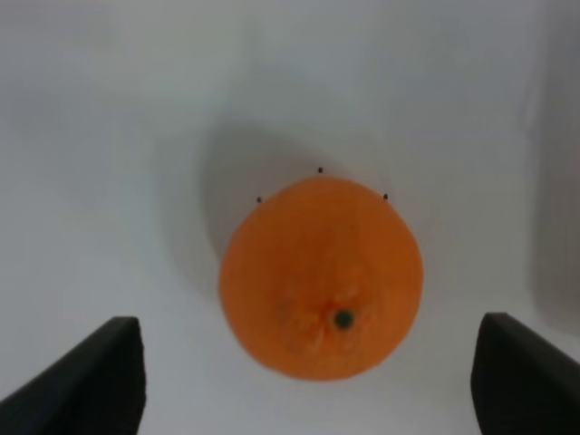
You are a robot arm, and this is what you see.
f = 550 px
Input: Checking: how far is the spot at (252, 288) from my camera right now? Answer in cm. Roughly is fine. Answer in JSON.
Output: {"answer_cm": 21}
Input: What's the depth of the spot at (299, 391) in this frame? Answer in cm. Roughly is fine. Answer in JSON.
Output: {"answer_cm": 29}
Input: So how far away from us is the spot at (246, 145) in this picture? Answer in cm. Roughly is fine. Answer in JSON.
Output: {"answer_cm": 26}
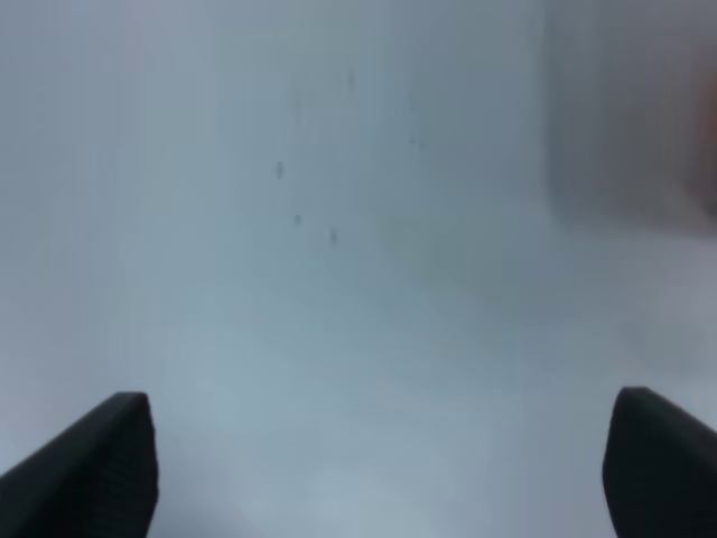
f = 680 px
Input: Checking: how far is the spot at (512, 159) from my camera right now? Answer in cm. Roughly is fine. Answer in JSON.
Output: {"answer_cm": 36}
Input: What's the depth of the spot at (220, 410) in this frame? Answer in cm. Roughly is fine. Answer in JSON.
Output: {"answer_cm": 38}
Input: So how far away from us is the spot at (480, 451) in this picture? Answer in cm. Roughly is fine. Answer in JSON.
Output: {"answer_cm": 39}
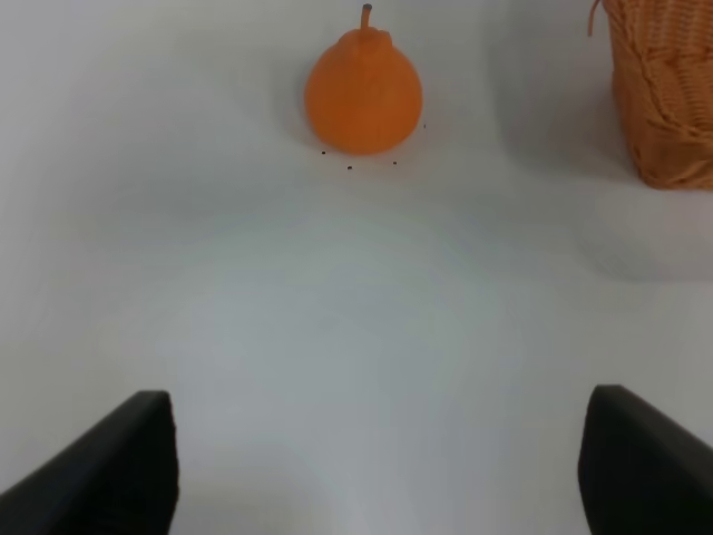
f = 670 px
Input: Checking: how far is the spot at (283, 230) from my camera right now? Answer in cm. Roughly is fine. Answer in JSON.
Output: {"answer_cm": 47}
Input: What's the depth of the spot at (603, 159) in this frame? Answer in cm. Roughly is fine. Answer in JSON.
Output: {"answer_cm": 50}
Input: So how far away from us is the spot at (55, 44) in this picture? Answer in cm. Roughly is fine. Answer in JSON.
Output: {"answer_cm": 55}
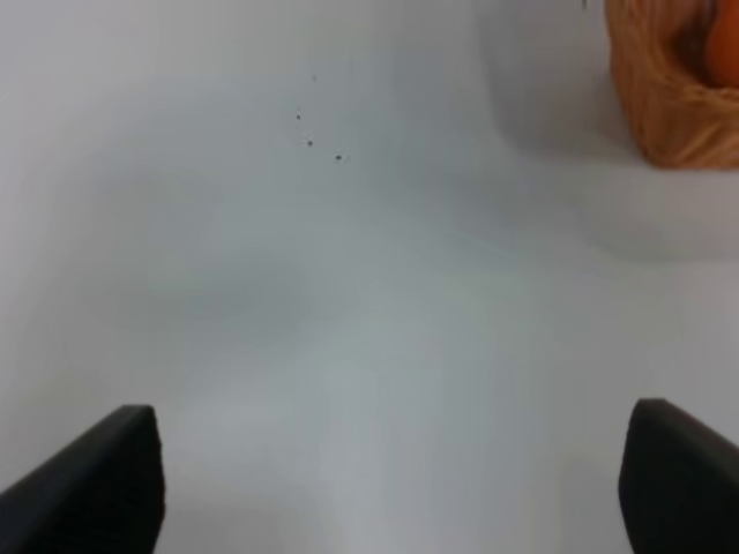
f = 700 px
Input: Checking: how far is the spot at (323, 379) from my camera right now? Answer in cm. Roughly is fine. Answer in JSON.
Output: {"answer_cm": 40}
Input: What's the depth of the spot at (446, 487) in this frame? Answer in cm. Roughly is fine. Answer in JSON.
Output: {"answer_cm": 37}
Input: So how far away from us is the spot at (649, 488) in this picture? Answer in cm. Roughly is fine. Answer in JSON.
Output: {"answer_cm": 11}
